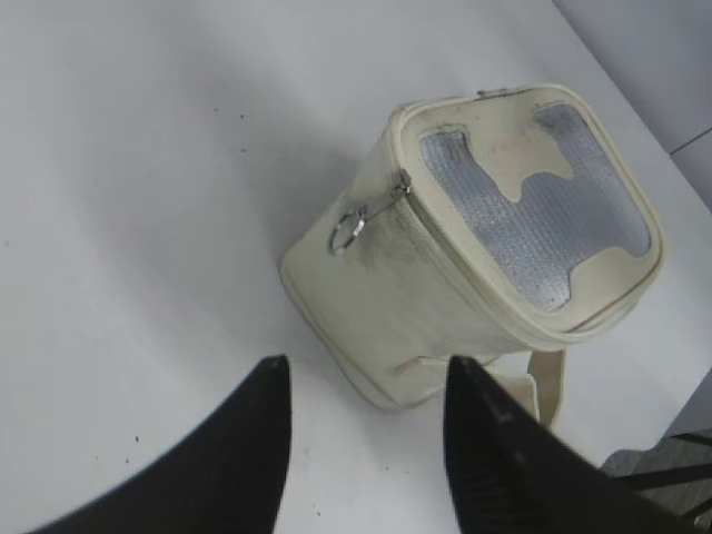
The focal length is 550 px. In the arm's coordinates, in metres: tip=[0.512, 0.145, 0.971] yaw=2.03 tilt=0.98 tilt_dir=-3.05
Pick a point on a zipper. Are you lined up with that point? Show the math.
Zipper: at (414, 228)
Where the gripper would land, going straight down: (167, 487)
Error right in the picture: about 0.070 m
Error up in the picture: about 0.106 m
Picture right, in the arm's axes = (cos(yaw), sin(yaw)) = (cos(2.03), sin(2.03)) = (-0.443, 0.896)
Picture up, in the arm's axes = (-sin(yaw), cos(yaw)) = (-0.896, -0.443)
Move = error right * picture right + error up * picture up = 0.070 * (-0.443, 0.896) + 0.106 * (-0.896, -0.443) = (-0.126, 0.016) m
Goal = tip + move = (0.512, 0.145) + (-0.126, 0.016) = (0.386, 0.161) m
Length of the move = sqrt((-0.126)^2 + 0.016^2) = 0.127 m
Lined up (within 0.02 m)? 0.127 >= 0.02, so no
